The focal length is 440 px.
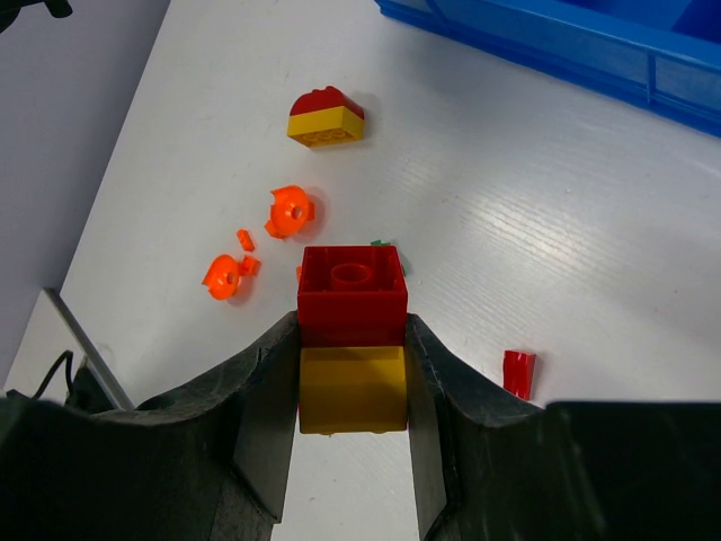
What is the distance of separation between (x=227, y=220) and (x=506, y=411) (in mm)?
463

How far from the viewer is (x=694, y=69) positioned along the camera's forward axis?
19.9 centimetres

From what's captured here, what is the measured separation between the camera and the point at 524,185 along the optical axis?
314 mm

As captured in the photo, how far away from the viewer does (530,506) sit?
0.125 feet

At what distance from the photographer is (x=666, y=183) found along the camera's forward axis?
0.267 metres

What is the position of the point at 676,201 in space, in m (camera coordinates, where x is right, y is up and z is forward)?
(0.184, 0.040, 0.263)

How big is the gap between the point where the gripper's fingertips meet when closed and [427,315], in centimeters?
20.1

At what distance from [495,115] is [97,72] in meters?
0.597

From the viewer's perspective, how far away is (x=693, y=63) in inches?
7.70

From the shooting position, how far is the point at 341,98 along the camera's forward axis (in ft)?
1.238

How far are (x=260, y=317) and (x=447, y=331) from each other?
0.656 ft

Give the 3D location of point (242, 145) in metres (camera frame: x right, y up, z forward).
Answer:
(-0.141, 0.136, 0.491)

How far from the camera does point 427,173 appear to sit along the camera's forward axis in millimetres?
359

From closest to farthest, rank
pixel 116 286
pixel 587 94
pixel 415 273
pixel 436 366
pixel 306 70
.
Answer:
pixel 436 366 < pixel 587 94 < pixel 415 273 < pixel 306 70 < pixel 116 286

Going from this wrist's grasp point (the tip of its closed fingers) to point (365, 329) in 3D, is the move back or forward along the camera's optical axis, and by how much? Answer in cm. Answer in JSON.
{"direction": "back", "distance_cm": 1.8}

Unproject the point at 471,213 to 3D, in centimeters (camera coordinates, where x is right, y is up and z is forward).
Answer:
(7.7, 4.1, 33.4)

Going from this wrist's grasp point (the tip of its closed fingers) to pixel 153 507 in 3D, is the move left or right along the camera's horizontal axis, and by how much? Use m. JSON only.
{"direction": "left", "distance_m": 0.021}

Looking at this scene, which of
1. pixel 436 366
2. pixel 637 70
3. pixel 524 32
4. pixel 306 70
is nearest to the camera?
pixel 436 366

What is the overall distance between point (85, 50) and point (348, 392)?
710 mm

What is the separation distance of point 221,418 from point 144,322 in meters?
0.552

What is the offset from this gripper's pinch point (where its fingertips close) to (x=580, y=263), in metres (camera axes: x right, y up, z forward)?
(0.143, 0.022, 0.138)

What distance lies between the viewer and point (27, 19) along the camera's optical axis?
55.7 cm

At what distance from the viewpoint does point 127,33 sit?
2.091 feet

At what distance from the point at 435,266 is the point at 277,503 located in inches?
10.11

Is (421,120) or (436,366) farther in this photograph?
(421,120)

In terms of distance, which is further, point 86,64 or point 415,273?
point 86,64

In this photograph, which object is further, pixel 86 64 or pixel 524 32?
pixel 86 64
